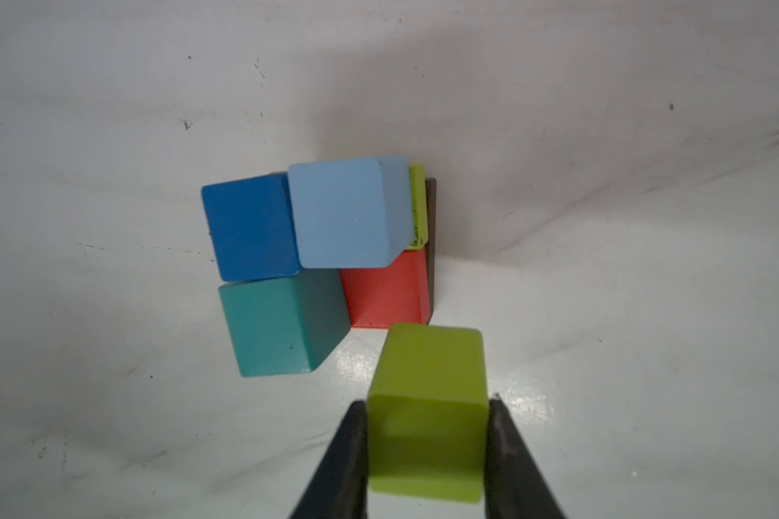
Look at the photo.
Hey, can you tell me if the yellow-green block @ column 426, row 405 is wider than 0.7 inches? -> yes
To get the teal block @ column 288, row 321 over to the yellow-green block @ column 426, row 405, would it have to go right or left in the image? -> right
To put the dark blue block @ column 246, row 206 where the red block @ column 388, row 292 is, should it go right or left in the photo? -> right
